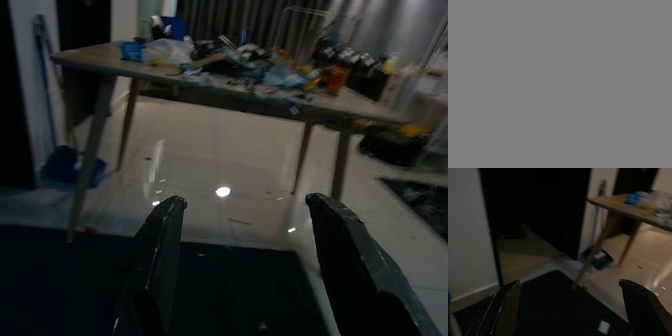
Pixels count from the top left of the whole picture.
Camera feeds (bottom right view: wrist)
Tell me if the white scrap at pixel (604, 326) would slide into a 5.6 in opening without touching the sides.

yes

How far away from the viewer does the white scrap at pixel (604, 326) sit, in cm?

105.1 cm

